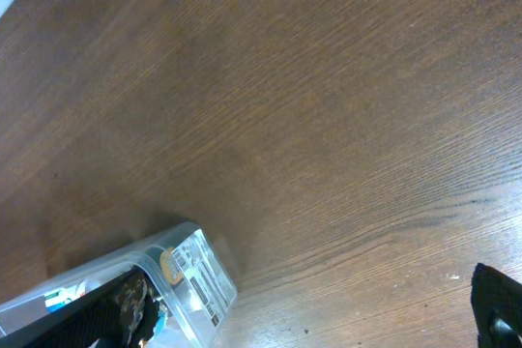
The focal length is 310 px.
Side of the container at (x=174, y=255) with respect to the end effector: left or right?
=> left
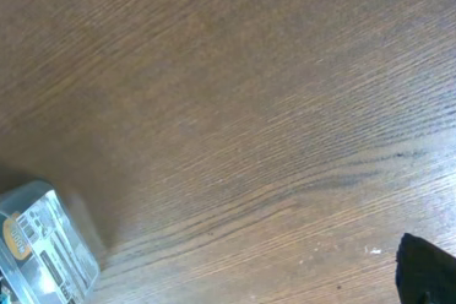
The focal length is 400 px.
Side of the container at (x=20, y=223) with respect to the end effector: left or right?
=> left
